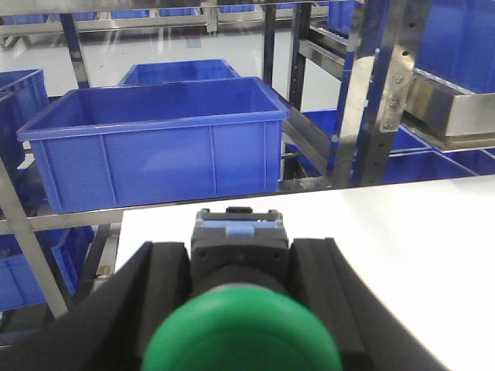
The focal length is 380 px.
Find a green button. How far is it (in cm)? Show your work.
Pixel: (240, 328)
Opposite edges: (158, 329), (326, 329)
Size in pixels = 326 - 158 = 168 px
Actual size ≈ 3.2 cm
Distance from the camera = focal length * actual size / size in pixels = 380 * 3.2 / 168 = 7.2 cm
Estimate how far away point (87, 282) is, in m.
1.149
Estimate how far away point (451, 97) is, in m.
0.610
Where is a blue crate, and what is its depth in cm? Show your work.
Pixel: (124, 146)
Opposite edges: (34, 154), (281, 129)
Size in pixels = sqrt((281 - 34)^2 + (154 - 129)^2) = 248 px
Actual size ≈ 43.9 cm
Distance from the camera = focal length * actual size / size in pixels = 380 * 43.9 / 248 = 67.3 cm
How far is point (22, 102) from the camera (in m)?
1.111
